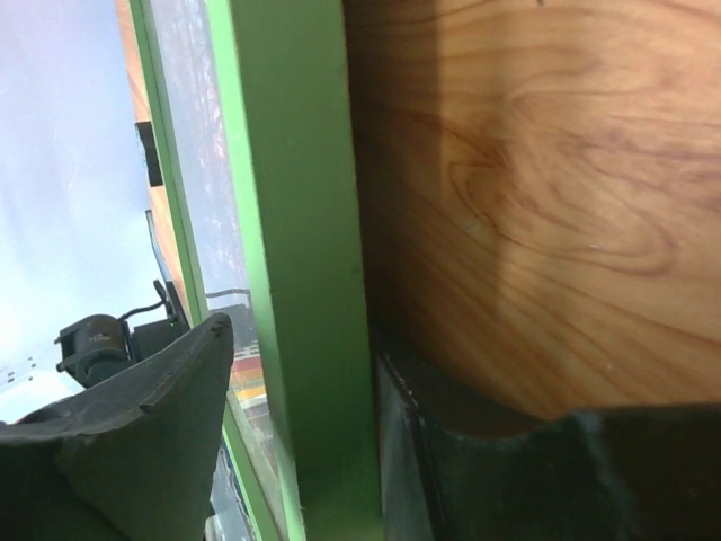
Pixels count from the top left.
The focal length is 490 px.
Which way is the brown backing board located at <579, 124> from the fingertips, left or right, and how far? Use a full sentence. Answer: The off-center distance of the brown backing board located at <579, 124> from the gripper centerline is 45 mm right.
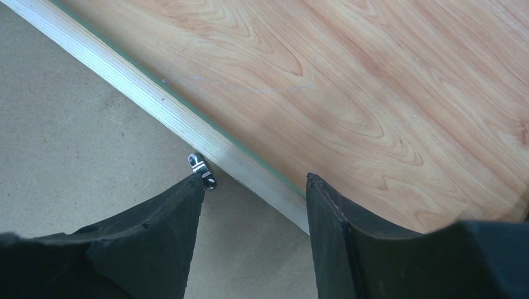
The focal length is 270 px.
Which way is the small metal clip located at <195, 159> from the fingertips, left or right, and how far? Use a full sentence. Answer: The off-center distance of the small metal clip located at <195, 159> from the gripper centerline is 32 mm left.
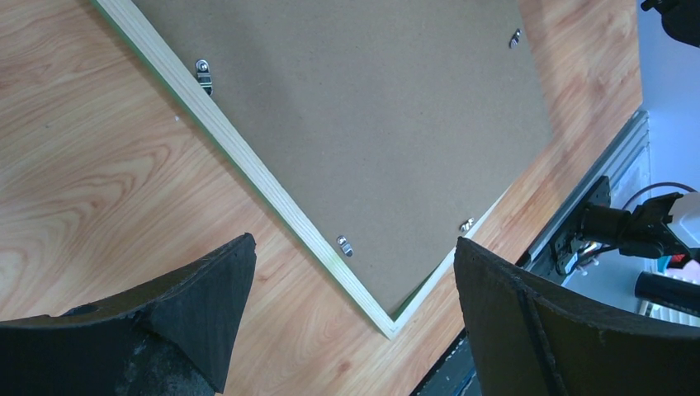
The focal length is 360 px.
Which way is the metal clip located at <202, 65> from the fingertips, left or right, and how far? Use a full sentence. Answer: The off-center distance of the metal clip located at <202, 65> from the gripper centerline is 101 mm left.
